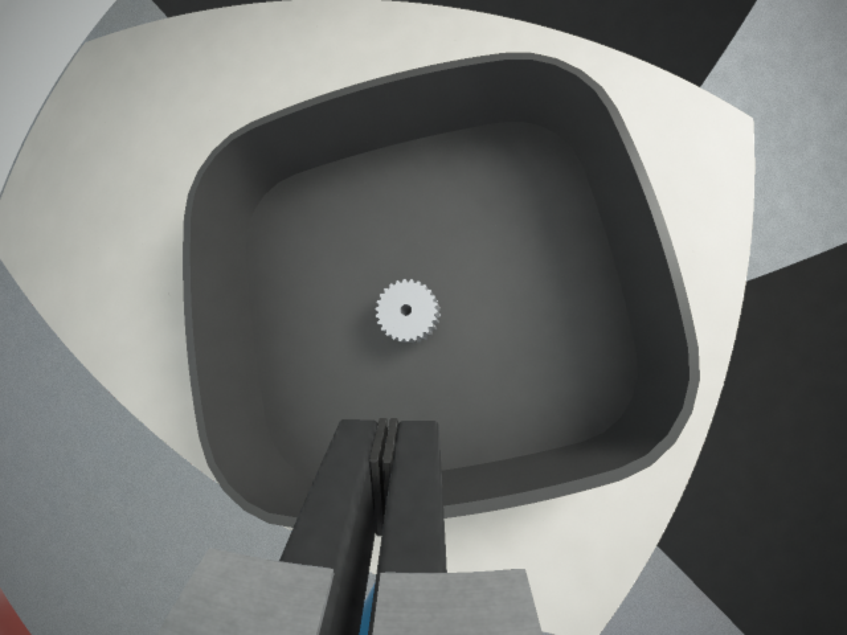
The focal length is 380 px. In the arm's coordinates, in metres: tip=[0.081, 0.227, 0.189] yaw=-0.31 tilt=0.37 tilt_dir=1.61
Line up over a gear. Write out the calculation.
Gear: at (400, 304)
Spot straight below the gripper: (443, 401)
Gap right in the image ≈ -0.026 m
Gap up in the image ≈ 0.064 m
Image right, in the arm's axes = (cos(yaw), sin(yaw)) = (cos(-0.31), sin(-0.31)) = (0.952, -0.305)
Image up, in the arm's axes = (-sin(yaw), cos(yaw)) = (0.305, 0.952)
Move = gap right × image right + gap up × image up = -0.026 × (0.952, -0.305) + 0.064 × (0.305, 0.952) = (-0.005, 0.069) m
Goal = tip + move = (0.081, 0.227) + (-0.005, 0.069) = (0.076, 0.296) m
Length of the move = √((-0.005)² + 0.069²) = 0.069 m
Lined up to begin with (within 0.02 m)? 0.069 ≥ 0.02, so no
